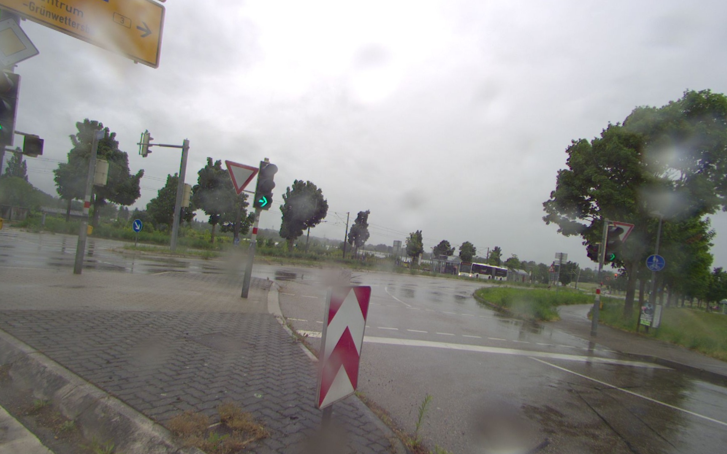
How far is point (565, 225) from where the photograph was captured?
68.7 feet

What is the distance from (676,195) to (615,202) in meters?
1.96

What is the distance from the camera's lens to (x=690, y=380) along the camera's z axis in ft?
27.2

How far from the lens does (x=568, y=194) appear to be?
18807 millimetres

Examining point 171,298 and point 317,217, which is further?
point 317,217

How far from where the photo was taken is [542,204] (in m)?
20.6

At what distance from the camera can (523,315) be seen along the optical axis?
51.6 feet

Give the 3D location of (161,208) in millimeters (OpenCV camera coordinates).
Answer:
(-26653, -2354, 55687)

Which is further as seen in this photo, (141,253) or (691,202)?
(141,253)

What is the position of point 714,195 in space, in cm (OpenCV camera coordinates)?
(1437, -121, 1695)

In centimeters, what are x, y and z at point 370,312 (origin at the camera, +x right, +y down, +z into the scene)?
(19, 227, 1137)

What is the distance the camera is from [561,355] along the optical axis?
349 inches

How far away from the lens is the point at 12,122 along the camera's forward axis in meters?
6.88

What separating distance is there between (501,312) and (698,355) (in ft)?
22.3

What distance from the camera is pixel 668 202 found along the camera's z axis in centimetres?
1664

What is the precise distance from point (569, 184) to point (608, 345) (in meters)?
9.27

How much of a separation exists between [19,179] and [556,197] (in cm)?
2140

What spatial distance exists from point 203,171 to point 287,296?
113ft

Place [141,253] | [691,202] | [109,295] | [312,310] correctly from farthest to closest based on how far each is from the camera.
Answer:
[141,253], [691,202], [312,310], [109,295]

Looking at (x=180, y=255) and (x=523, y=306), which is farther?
(x=180, y=255)

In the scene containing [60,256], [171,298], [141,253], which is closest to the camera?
[171,298]

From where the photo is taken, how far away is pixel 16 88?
22.6 ft

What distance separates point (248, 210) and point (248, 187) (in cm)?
5425
